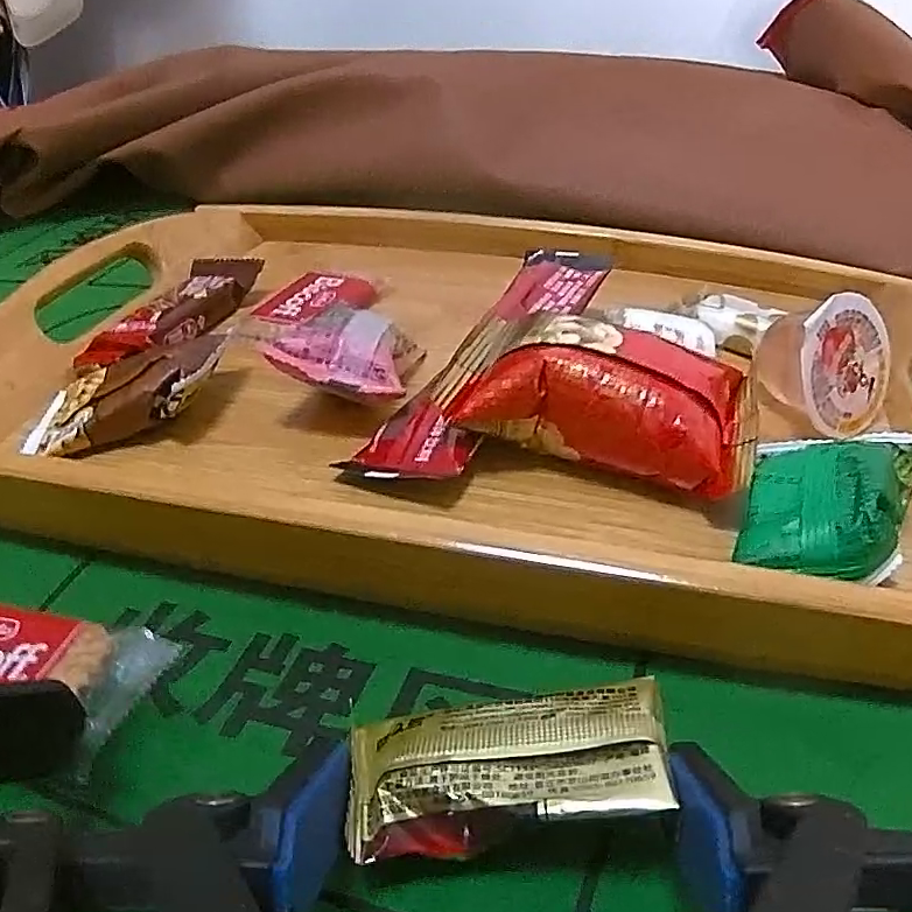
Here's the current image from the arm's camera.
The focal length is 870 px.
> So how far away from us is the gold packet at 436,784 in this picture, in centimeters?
13.6 cm or so.
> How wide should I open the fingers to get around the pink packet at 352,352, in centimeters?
Close to 4.0 cm.
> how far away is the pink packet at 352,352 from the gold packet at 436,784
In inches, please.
6.3 in
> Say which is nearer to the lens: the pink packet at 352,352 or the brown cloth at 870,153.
The pink packet is closer to the camera.
